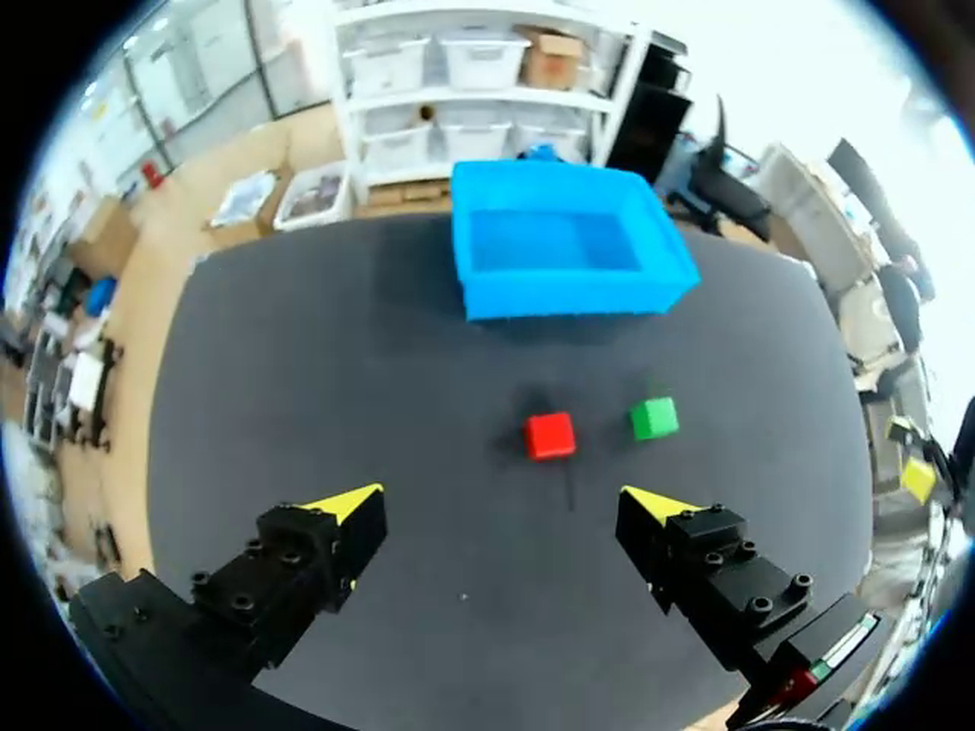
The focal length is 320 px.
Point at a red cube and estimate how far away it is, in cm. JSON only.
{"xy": [550, 436], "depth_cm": 23.8}
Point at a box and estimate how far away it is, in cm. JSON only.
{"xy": [562, 241], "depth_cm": 34.6}
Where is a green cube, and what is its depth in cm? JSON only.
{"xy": [654, 418], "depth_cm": 25.2}
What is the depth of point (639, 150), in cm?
124.4
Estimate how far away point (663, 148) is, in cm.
120.4
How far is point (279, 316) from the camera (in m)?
0.279
